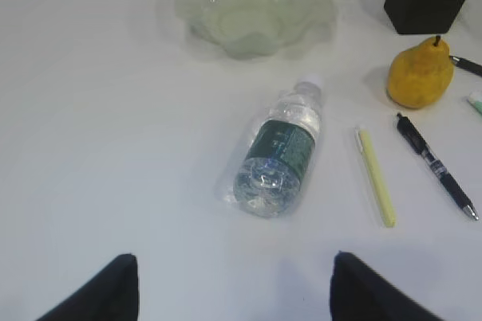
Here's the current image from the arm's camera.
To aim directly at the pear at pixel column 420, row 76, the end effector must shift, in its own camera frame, up.
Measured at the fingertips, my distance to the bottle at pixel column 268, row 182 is 23.4 cm.
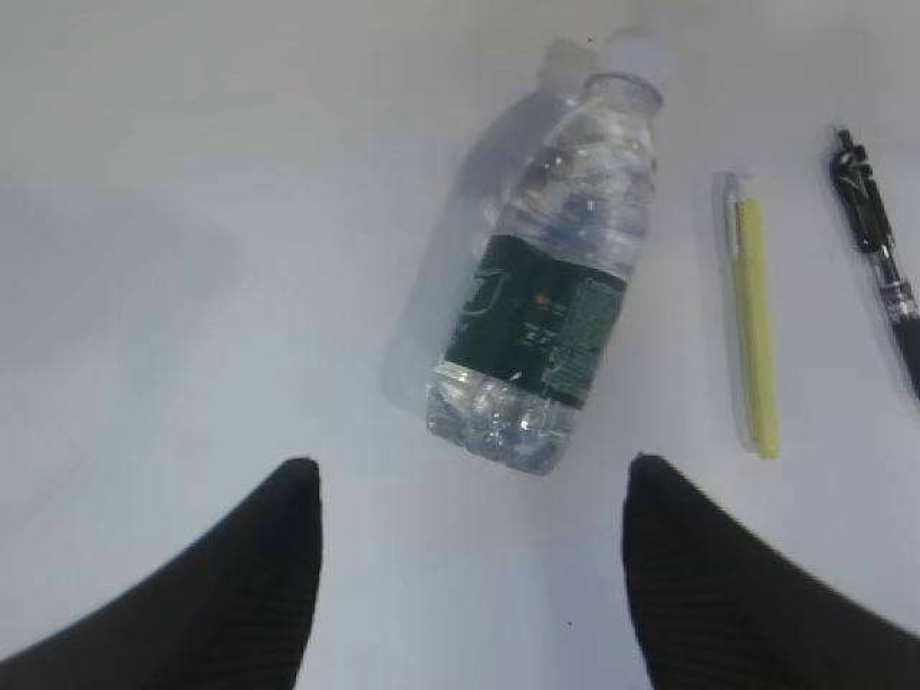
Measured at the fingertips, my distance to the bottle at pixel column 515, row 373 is 13.9 cm.
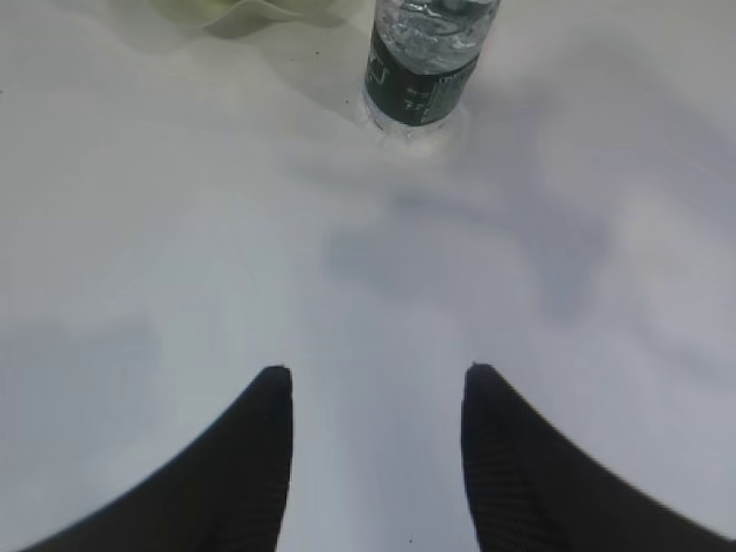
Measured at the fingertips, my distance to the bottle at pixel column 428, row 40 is 20.8 cm.
